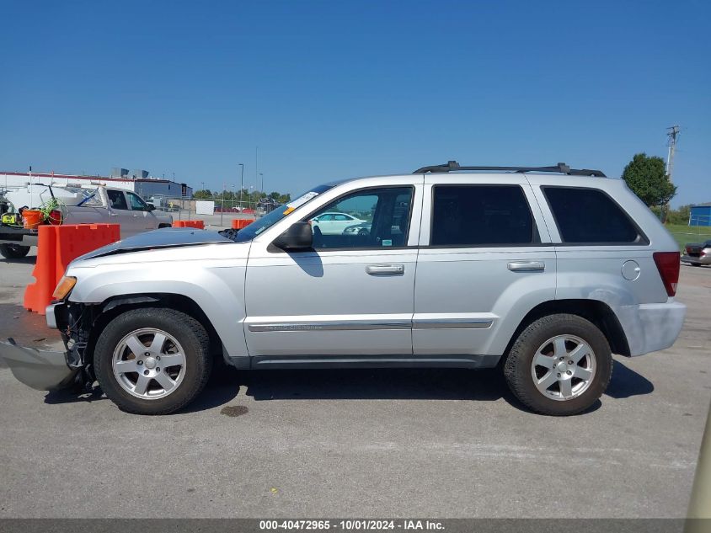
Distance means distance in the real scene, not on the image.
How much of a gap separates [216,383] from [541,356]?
9.24ft

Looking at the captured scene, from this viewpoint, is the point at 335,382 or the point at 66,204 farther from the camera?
the point at 66,204

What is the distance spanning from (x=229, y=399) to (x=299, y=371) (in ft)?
3.12

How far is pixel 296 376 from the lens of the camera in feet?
17.5

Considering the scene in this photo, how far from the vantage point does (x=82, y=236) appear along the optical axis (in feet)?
29.1

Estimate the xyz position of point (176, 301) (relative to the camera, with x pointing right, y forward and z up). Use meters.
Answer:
(-1.39, 4.41, -0.27)

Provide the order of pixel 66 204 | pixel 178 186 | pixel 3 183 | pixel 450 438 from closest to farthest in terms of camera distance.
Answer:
pixel 450 438, pixel 66 204, pixel 3 183, pixel 178 186

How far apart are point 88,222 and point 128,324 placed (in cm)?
1092

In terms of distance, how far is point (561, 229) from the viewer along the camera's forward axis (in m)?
4.56

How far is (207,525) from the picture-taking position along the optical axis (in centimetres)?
297

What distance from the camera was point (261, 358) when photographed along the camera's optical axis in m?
4.40

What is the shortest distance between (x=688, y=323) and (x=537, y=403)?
545 cm

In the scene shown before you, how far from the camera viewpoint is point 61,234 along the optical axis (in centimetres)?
829

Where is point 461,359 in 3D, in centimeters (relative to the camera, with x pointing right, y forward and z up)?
(84, 453, -75)

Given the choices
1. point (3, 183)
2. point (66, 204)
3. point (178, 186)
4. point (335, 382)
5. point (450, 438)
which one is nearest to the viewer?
point (450, 438)

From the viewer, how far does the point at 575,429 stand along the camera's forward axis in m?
4.30

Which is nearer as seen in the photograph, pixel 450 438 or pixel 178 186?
pixel 450 438

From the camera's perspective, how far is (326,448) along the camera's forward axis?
12.7 feet

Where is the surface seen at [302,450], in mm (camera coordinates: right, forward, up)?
(-362, 3832, -1242)

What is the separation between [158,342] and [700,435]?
4153mm

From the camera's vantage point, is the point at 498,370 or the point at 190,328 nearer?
the point at 190,328

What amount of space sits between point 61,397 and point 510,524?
3.66 metres

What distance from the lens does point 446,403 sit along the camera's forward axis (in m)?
4.76
